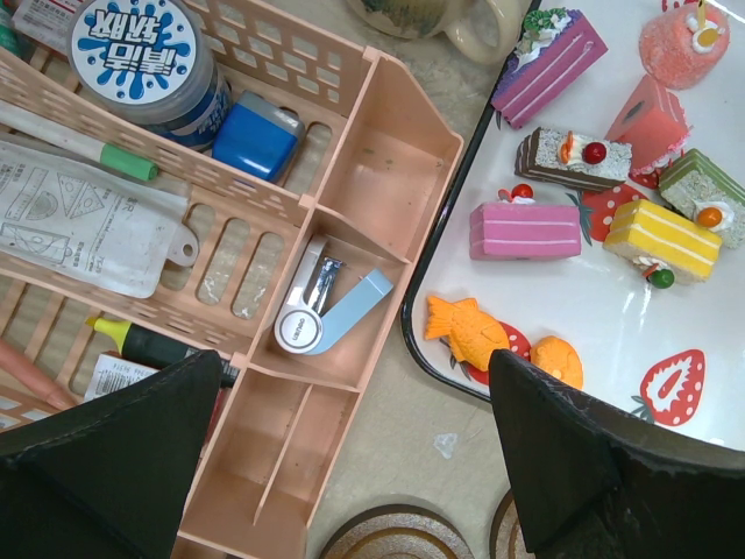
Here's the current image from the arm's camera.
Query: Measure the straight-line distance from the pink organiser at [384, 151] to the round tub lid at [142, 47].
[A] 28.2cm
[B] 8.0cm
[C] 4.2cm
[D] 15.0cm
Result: D
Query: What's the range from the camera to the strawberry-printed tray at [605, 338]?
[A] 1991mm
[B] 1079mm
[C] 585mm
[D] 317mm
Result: D
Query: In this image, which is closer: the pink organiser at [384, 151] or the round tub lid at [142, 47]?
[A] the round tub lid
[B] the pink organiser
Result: A
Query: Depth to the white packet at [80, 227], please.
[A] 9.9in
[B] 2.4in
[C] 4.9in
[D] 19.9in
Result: A
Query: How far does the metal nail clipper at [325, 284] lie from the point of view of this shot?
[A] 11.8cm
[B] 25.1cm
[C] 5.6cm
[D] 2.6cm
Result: B
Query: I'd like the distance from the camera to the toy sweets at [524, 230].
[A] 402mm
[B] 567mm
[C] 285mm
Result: C
